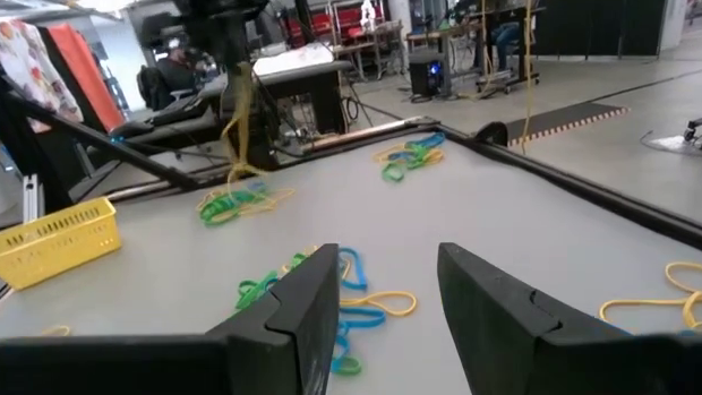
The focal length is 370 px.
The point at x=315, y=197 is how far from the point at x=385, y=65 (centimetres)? about 464.5 cm
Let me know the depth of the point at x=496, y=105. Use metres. about 3.560 m
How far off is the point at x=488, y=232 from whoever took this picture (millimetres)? about 398 mm
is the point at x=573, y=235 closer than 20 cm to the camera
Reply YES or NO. NO
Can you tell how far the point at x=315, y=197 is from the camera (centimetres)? about 57.4 cm
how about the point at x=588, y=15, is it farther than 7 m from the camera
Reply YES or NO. NO
